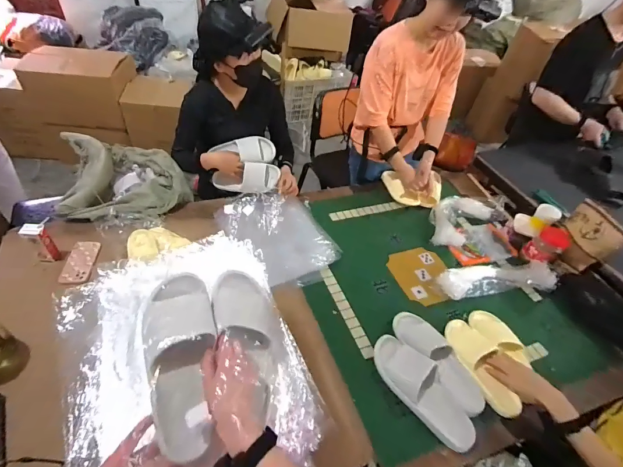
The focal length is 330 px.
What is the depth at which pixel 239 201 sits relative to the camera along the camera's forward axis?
1.19 metres

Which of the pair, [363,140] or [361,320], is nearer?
[361,320]

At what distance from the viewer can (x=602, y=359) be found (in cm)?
116.9

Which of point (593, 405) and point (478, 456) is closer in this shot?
point (478, 456)

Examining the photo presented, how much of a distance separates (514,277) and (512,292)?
57 millimetres

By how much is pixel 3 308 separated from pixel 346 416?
1005 millimetres

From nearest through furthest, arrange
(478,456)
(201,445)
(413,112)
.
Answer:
1. (201,445)
2. (478,456)
3. (413,112)

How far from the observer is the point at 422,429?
0.85 meters

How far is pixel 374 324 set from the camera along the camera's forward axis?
102.7cm

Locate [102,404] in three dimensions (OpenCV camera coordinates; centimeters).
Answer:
(-34.4, 28.1, 51.8)

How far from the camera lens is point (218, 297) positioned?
59.9 cm

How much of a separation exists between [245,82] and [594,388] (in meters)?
1.60

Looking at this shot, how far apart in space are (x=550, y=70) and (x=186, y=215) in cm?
199.7

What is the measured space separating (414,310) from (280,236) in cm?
51.1

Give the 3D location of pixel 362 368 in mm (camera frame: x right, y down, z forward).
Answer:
(135, 370, 928)

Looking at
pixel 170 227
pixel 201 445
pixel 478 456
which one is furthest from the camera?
pixel 170 227

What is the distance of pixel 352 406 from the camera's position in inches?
34.30

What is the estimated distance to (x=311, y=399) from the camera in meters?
0.60

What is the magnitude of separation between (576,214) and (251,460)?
1.47m

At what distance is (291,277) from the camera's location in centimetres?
109.7

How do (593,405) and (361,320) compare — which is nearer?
(361,320)

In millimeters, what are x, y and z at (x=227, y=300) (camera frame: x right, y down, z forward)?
(-158, 123, 600)

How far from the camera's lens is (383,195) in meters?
1.50
